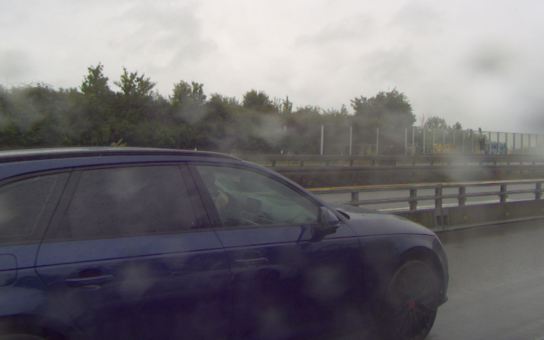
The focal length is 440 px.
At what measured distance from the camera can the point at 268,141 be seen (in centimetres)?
4688

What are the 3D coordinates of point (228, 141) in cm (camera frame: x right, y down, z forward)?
(-451, -287, 4437)

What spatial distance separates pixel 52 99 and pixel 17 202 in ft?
123

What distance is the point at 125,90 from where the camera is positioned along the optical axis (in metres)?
39.3

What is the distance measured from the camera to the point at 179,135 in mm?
40631

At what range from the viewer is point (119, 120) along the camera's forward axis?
3796 cm

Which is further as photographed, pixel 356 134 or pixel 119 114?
pixel 356 134

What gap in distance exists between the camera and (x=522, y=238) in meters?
9.93

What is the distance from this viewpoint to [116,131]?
36.9 metres

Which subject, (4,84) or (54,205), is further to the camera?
(4,84)

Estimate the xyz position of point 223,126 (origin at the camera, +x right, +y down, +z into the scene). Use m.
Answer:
(-5.03, -4.29, 44.69)

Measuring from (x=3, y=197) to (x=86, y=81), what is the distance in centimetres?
3878

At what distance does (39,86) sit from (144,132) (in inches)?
380

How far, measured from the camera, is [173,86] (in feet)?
138

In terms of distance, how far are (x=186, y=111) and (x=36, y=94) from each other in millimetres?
14548

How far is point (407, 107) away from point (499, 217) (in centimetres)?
5072

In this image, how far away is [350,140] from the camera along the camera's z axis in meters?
51.2

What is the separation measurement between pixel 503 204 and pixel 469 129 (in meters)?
56.5

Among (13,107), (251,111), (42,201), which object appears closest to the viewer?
(42,201)

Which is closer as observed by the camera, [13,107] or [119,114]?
[13,107]

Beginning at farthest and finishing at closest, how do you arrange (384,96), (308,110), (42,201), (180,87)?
(384,96) → (308,110) → (180,87) → (42,201)

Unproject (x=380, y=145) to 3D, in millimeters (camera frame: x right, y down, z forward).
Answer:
(12585, -2848, 53154)

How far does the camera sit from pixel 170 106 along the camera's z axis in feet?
138
